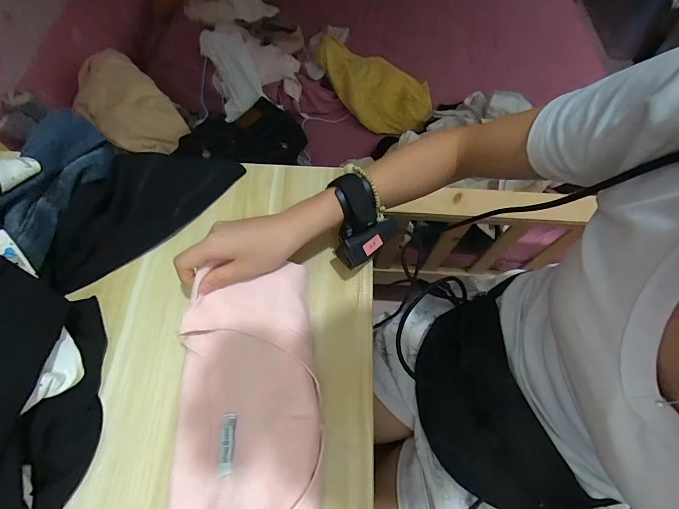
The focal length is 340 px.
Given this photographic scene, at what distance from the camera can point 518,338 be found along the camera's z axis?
398 millimetres

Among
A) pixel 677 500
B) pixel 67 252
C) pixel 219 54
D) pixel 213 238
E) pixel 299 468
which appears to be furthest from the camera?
pixel 219 54

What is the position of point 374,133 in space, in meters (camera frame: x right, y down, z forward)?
(0.104, -0.362, 1.015)

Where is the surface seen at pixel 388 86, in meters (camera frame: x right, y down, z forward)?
(0.145, -0.494, 1.001)

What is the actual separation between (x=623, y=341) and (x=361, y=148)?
896 mm

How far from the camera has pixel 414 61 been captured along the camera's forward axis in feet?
3.897

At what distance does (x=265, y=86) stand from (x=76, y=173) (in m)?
0.633

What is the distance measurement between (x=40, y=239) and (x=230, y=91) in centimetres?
67.8

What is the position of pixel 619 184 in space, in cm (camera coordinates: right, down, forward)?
(18.7, -4.7, 22.7)

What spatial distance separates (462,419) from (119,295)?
42.8 centimetres

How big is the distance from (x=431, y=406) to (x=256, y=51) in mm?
891

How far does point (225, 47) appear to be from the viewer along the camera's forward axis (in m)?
0.832

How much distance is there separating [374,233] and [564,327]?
0.615 ft

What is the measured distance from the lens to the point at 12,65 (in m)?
0.666

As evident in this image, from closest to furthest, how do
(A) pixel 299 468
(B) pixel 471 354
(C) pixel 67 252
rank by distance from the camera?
(A) pixel 299 468 → (C) pixel 67 252 → (B) pixel 471 354

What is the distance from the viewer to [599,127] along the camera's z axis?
228 millimetres

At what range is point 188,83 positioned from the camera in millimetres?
869

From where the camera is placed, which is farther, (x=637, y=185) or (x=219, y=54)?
(x=219, y=54)

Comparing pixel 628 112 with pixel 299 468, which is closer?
pixel 628 112

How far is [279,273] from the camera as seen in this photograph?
34.9cm

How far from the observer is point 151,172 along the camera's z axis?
453 millimetres

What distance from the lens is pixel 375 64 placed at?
1030 mm

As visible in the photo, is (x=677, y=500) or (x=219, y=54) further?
(x=219, y=54)
